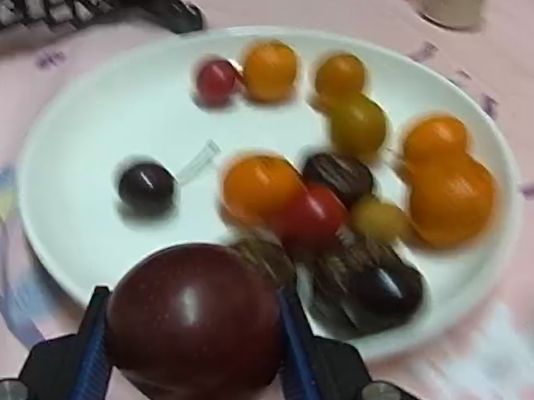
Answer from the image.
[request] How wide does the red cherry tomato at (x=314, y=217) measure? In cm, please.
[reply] The red cherry tomato at (x=314, y=217): about 3.1 cm.
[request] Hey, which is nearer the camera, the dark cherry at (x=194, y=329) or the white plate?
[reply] Closer: the dark cherry
